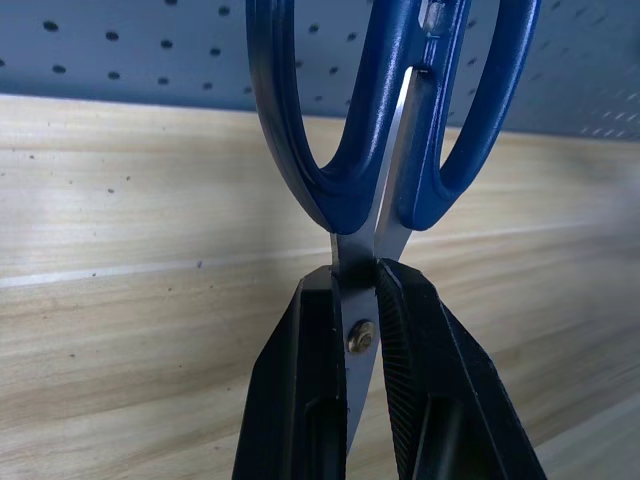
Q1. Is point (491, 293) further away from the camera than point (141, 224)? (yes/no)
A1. yes

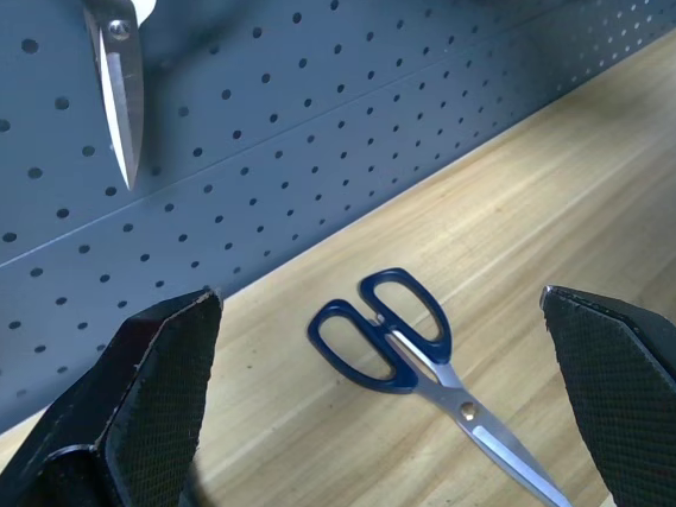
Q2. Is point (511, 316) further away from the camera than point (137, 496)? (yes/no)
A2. yes

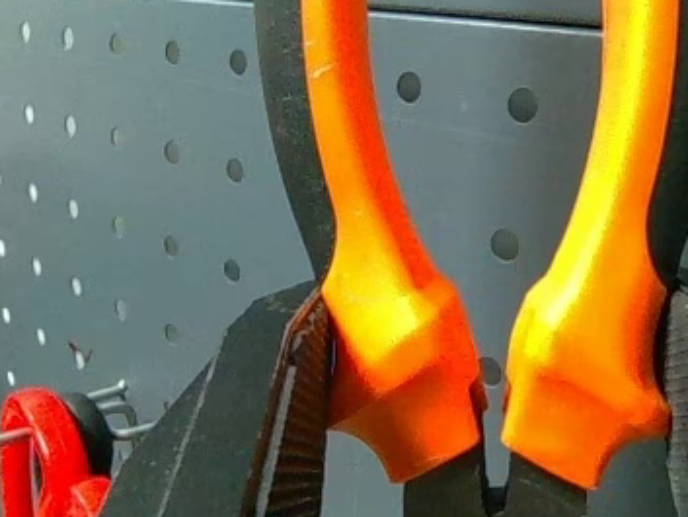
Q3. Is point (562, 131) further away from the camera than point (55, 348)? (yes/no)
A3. no

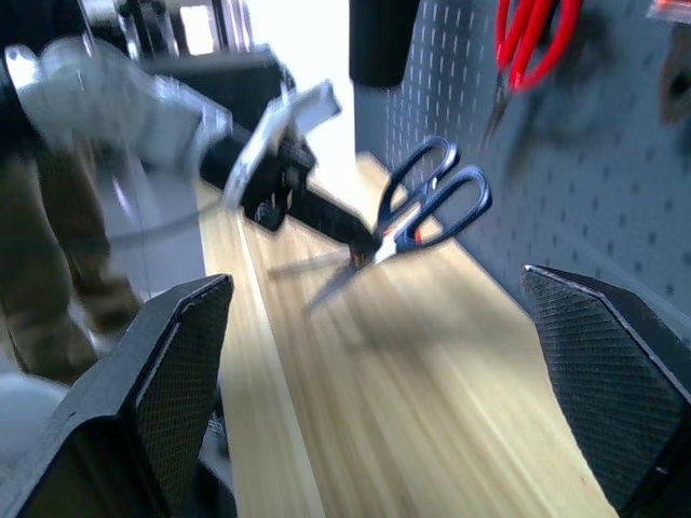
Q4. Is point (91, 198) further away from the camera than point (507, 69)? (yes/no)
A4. yes

